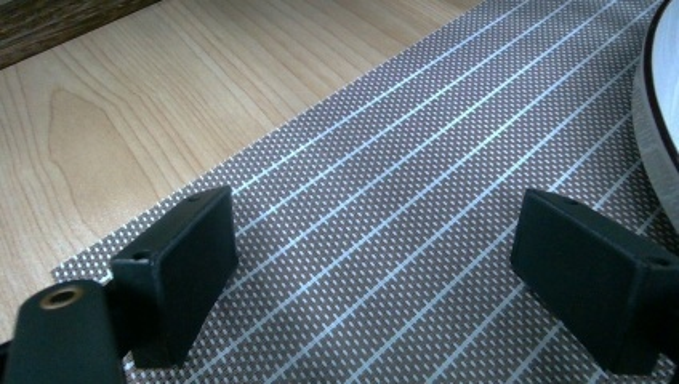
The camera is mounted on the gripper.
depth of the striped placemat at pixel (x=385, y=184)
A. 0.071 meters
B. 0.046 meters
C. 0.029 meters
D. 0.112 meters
D
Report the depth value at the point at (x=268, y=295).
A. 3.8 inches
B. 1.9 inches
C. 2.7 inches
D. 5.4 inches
A
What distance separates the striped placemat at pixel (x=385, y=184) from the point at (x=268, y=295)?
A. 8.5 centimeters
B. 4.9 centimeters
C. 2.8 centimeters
B
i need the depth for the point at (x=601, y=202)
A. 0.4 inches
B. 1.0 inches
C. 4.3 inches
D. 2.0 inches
C
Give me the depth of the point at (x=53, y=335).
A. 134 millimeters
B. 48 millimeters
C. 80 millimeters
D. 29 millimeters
B
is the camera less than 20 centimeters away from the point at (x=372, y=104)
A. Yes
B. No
A
